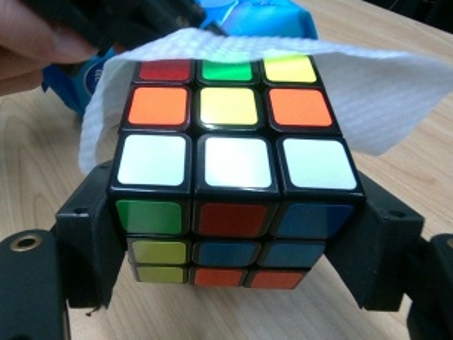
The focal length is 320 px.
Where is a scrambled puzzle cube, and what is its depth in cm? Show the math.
Position in the image: (236, 190)
Edges: (110, 179), (355, 169)
Span in pixels = sqrt((355 - 110)^2 + (179 - 169)^2) = 245 px
Physical span ≈ 5.6 cm
Depth = focal length * physical span / span in pixels = 320 * 5.6 / 245 = 7.3 cm
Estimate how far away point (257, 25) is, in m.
0.228
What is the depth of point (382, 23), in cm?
39.7
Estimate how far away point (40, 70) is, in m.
0.159
